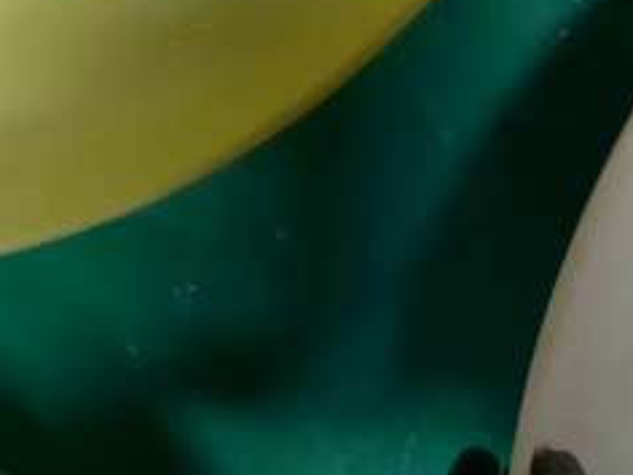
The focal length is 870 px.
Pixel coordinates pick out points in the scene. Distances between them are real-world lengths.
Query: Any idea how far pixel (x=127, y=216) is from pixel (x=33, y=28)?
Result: Close to 1.0in.
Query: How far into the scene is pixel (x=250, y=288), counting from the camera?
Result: Roughly 4.6in from the viewpoint.
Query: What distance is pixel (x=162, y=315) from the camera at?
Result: Somewhere near 4.7in.
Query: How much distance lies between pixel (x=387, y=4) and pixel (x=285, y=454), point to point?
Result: Approximately 2.5in.
